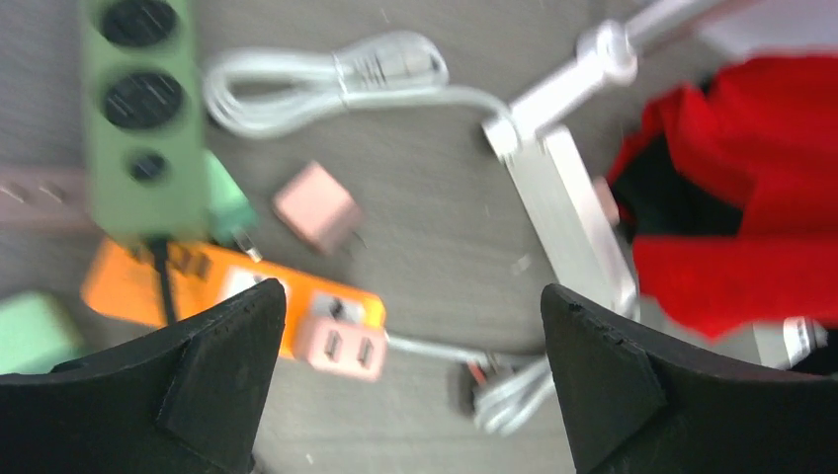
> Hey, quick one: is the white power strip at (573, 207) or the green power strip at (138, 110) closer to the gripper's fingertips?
The green power strip
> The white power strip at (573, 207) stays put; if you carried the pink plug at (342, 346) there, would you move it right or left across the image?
Right
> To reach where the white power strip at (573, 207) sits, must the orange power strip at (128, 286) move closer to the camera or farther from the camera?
Farther
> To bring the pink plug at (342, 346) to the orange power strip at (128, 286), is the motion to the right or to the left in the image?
Left
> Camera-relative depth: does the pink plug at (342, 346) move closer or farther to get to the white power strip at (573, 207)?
Farther
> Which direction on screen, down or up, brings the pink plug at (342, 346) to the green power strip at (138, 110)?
Up
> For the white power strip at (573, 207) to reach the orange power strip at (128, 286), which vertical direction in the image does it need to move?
Down
